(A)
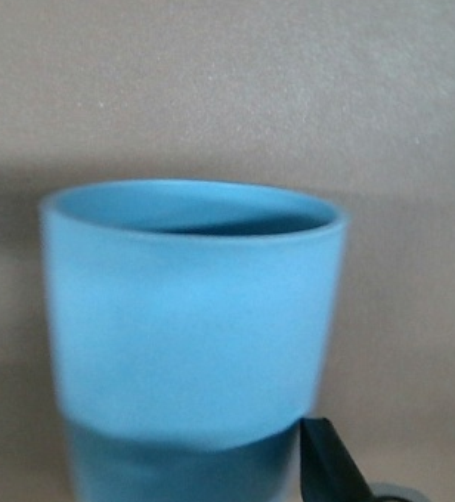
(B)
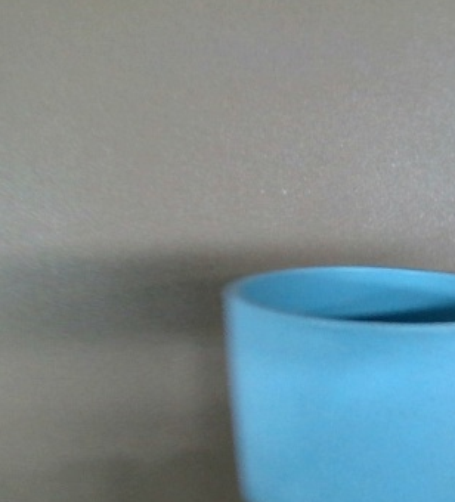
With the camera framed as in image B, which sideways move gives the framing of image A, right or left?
right
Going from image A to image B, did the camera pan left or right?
left
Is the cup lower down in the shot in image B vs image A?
yes
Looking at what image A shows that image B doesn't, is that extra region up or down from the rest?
down
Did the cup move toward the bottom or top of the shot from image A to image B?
bottom
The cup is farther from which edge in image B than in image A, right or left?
left
